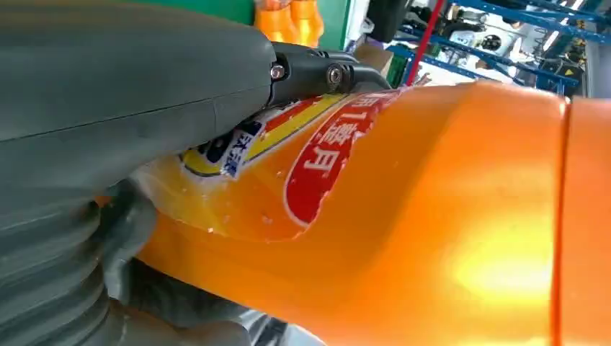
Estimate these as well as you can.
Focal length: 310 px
depth to point (352,49) = 978 millimetres
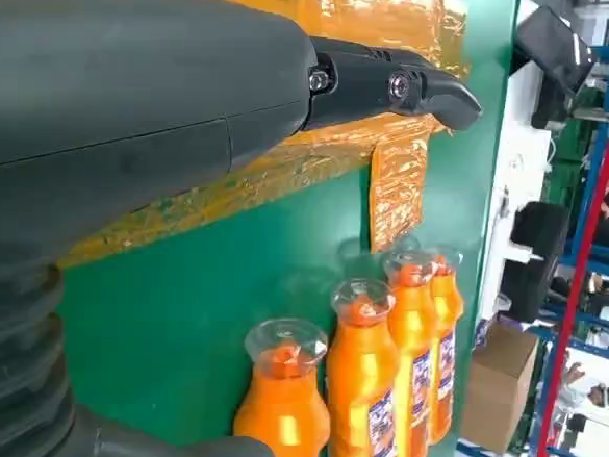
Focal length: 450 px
depth to point (353,277) = 481 millimetres
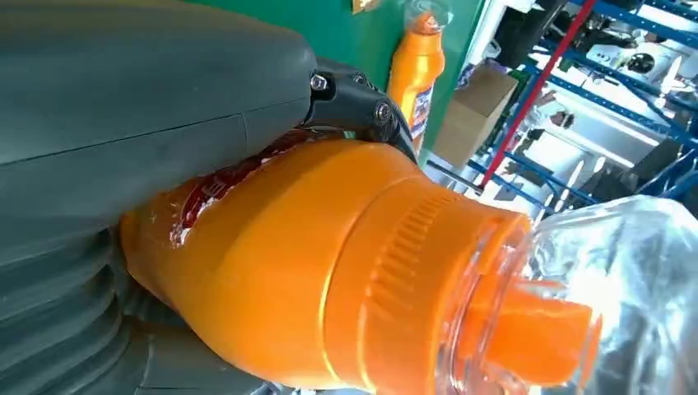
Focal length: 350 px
depth to point (311,30) = 351 millimetres
